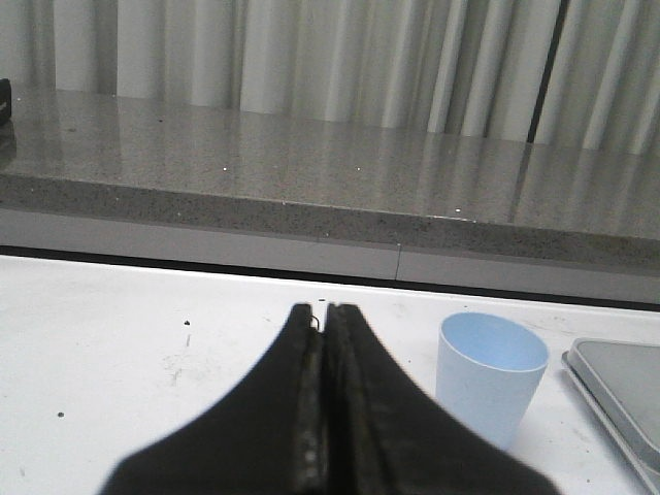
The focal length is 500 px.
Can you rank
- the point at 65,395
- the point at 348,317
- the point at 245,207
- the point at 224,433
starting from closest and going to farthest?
the point at 224,433, the point at 348,317, the point at 65,395, the point at 245,207

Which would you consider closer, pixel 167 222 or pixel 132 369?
pixel 132 369

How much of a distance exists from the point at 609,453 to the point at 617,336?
205mm

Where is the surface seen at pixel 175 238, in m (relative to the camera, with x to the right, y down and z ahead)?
(-0.180, 0.016, 0.588)

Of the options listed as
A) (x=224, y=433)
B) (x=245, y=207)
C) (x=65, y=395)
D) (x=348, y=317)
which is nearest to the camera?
(x=224, y=433)

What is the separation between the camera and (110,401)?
378 millimetres

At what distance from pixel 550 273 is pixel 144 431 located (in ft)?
1.58

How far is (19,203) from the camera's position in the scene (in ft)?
1.86

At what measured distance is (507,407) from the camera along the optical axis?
0.34 meters

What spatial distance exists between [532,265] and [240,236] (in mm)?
350

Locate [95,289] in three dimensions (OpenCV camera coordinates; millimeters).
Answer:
(-246, 68, 532)

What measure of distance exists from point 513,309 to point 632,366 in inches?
6.49

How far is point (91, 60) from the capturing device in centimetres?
105.1

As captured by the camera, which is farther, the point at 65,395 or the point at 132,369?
the point at 132,369

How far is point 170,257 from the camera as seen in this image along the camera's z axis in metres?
0.60

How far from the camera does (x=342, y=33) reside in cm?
97.4

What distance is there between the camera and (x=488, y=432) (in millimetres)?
355

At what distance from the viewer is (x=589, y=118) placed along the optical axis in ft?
3.40

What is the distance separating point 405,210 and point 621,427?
0.964 feet

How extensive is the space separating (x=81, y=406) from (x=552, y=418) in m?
0.37

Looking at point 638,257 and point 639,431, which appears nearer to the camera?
point 639,431

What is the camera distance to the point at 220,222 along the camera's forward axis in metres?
0.58

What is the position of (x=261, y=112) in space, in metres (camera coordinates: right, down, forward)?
(-0.153, -0.247, 1.119)
